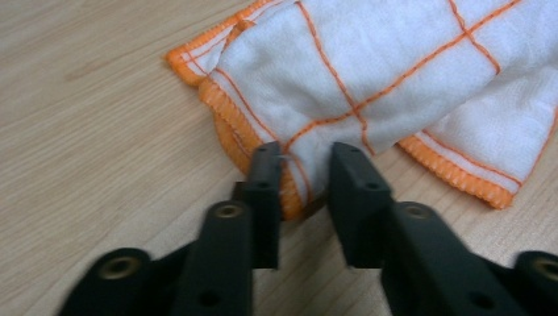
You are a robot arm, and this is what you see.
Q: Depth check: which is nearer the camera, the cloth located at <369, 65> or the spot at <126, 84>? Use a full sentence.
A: Of the two, the cloth located at <369, 65> and the spot at <126, 84>, the one nearest the camera is the cloth located at <369, 65>.
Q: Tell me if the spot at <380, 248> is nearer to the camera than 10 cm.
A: yes
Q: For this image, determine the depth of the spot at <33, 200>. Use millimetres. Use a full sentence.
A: The estimated depth of the spot at <33, 200> from the camera is 118 mm.
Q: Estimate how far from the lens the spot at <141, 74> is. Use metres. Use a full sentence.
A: The distance between the lens and the spot at <141, 74> is 0.148 m.
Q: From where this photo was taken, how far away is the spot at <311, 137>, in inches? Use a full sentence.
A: Relative to the camera, the spot at <311, 137> sits at a depth of 3.8 in.
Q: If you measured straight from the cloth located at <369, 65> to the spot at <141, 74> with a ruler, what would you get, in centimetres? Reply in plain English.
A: Straight-line distance, the cloth located at <369, 65> to the spot at <141, 74>: 11.6 cm.
